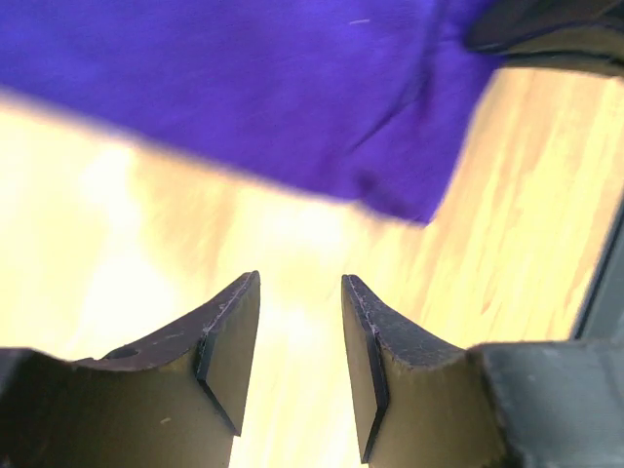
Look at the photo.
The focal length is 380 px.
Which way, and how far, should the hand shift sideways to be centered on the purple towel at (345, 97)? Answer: 1.0in to the right
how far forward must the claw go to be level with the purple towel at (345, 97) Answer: 4.9in
